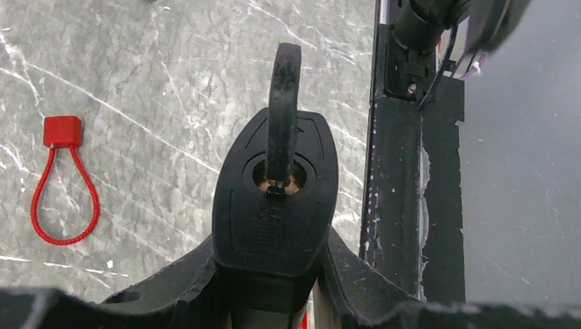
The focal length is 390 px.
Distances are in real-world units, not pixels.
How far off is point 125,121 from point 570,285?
55.5cm

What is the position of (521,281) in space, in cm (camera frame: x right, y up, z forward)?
(26.7, -13.6, 43.7)

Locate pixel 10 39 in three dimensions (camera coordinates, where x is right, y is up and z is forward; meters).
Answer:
(-0.331, 0.148, 0.464)

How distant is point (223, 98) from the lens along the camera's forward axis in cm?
47.5

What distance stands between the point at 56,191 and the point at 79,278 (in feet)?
0.312

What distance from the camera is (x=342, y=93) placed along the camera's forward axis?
503 mm

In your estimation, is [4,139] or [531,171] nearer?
[4,139]

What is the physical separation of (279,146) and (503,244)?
0.457 metres

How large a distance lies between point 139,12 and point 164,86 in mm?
116

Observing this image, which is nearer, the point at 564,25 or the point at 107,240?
the point at 107,240

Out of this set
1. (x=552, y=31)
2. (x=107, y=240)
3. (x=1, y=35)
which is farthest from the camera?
(x=552, y=31)

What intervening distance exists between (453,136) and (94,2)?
489 millimetres

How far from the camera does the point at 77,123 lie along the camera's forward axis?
42.2cm

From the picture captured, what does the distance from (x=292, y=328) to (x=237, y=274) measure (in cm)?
2.8

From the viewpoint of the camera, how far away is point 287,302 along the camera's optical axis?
8.6cm

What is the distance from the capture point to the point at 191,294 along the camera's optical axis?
0.076m

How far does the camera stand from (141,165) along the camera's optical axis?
42.8 centimetres

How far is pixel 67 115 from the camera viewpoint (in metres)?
0.438

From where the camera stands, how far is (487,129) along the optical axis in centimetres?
51.0

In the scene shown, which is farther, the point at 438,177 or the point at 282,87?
the point at 438,177

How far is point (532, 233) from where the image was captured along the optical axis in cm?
46.3

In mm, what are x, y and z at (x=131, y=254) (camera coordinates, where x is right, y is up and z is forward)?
(-161, -92, 391)

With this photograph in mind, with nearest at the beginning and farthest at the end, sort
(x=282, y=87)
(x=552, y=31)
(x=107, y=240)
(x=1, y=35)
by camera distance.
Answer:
(x=282, y=87) → (x=107, y=240) → (x=1, y=35) → (x=552, y=31)
